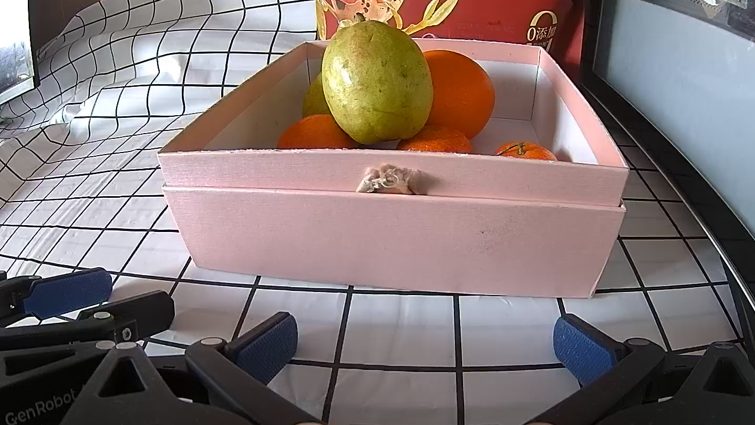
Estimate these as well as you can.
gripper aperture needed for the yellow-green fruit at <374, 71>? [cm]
approximately 5.4 centimeters
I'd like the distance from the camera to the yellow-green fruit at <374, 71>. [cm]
approximately 17.3 centimeters
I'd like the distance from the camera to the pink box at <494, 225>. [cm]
approximately 14.5 centimeters
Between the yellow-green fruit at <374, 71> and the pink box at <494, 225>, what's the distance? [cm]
approximately 9.2 centimeters
